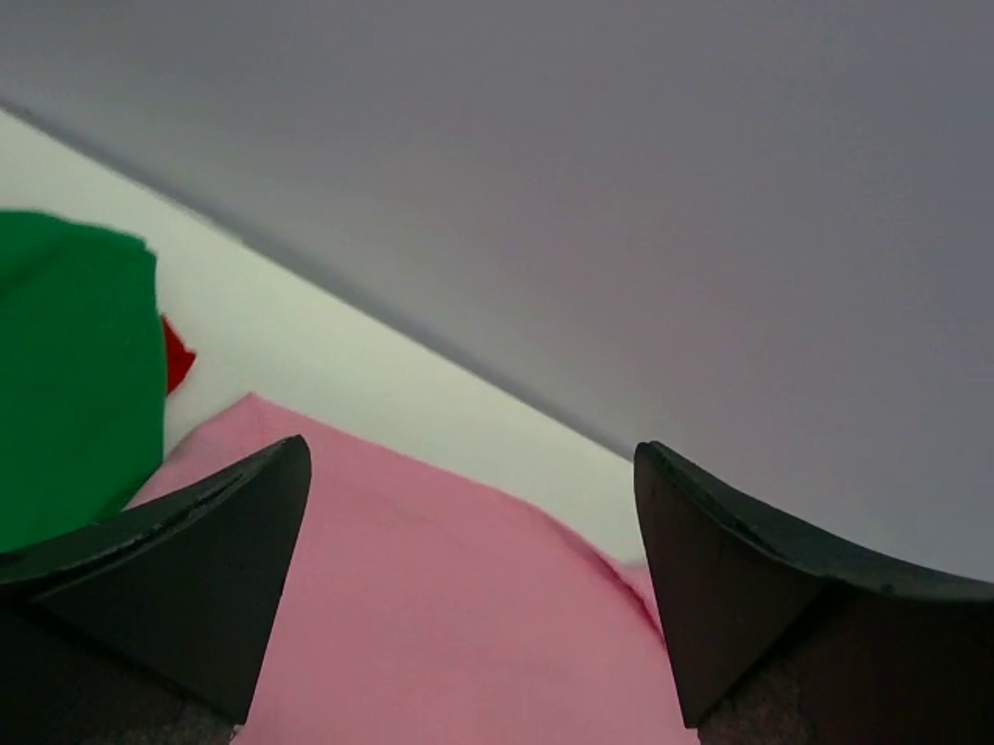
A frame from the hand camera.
From the jaws, how far left or right is the pink t-shirt located at (446, 616) in mm? Count right as positive.

-27

What is the depth gap between the gripper fingertips and the pink t-shirt located at (446, 616), along the approach direction only in mm?

52

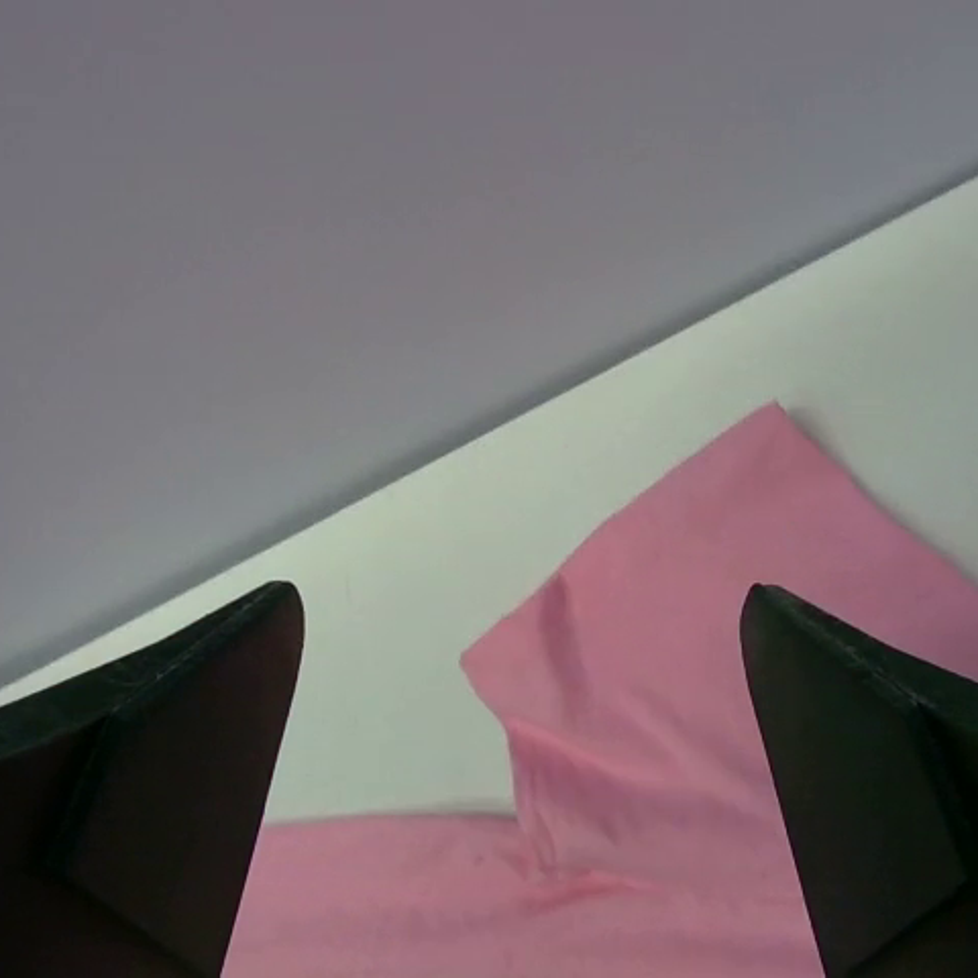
From the jaws, how far left or right is the pink cloth located at (640, 860) in mm? Use signs: + is right.

+47

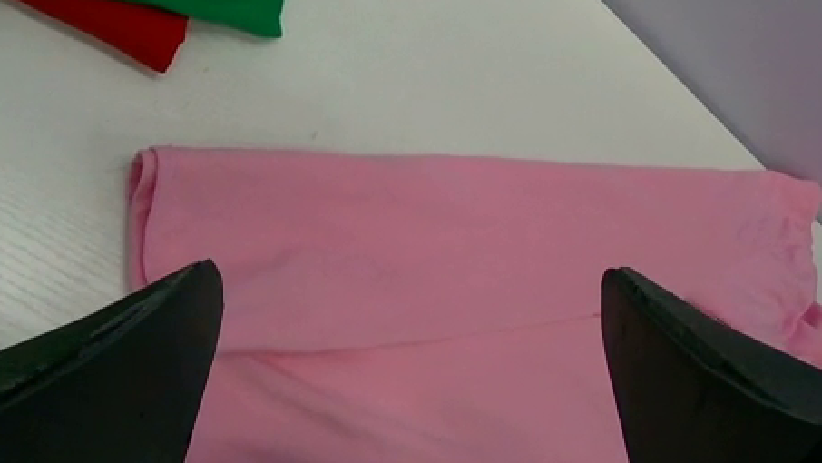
From the jaws, how far left or right is the cloth located at (411, 369) in mm? Positive means right.

-12

